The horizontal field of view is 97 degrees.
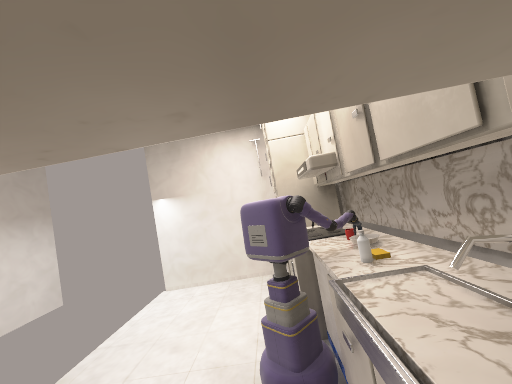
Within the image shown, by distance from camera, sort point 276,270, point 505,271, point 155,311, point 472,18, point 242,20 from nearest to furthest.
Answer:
point 242,20 < point 472,18 < point 505,271 < point 276,270 < point 155,311

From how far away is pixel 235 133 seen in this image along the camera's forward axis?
4428 millimetres

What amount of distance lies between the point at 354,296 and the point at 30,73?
1137 mm

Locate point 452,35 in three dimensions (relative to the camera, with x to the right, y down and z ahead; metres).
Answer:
(0.132, -0.105, 0.152)

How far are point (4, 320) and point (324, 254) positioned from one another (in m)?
5.258

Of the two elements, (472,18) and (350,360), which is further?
(350,360)

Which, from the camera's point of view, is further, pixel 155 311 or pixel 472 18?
pixel 155 311

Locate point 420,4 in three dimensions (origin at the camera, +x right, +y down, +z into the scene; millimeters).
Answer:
(86, -98, 119)

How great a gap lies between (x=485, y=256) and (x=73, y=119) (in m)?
1.931

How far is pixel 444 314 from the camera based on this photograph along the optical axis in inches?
29.12

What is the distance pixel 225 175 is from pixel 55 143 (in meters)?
4.223

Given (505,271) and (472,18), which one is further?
(505,271)

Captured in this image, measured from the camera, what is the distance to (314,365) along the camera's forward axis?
1.560 m

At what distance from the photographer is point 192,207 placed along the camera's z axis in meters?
4.417

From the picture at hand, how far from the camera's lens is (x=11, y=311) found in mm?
3799

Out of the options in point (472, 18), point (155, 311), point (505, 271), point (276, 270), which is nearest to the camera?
point (472, 18)

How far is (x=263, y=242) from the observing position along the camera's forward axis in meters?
1.619

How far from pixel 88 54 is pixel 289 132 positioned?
340.0 centimetres

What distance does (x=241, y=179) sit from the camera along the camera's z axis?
14.385 ft

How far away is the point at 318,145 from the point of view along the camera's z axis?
2.686m

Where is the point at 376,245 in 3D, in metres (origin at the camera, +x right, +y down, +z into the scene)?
(0.895, 0.397, 1.687)

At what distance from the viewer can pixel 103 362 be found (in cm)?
239.2

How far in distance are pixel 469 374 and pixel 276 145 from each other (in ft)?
10.055
